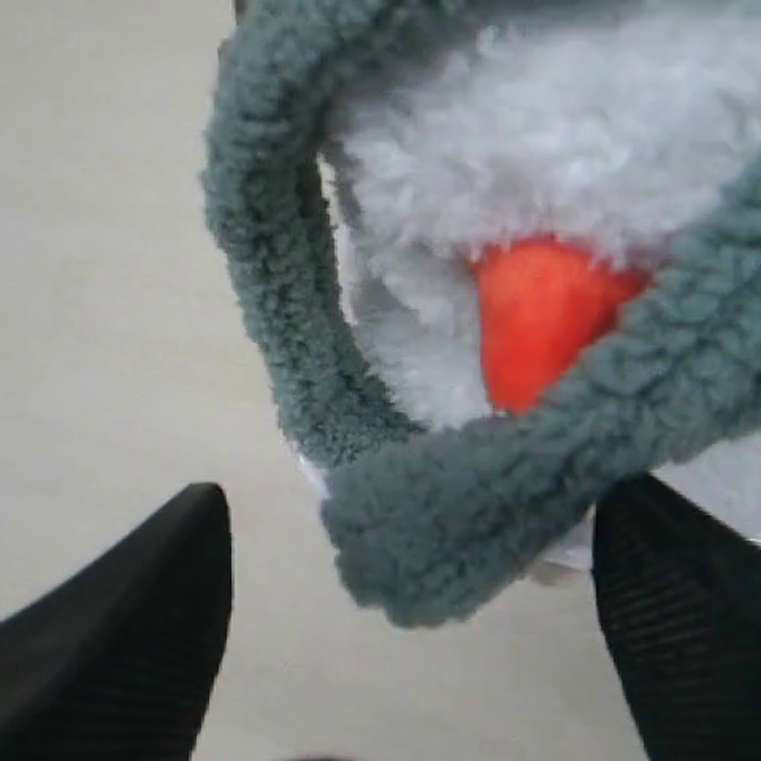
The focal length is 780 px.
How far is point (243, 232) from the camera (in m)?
0.149
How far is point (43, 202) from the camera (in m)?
0.415
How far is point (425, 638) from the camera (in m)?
0.274
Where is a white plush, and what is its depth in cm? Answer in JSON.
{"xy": [595, 122], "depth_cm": 9.9}
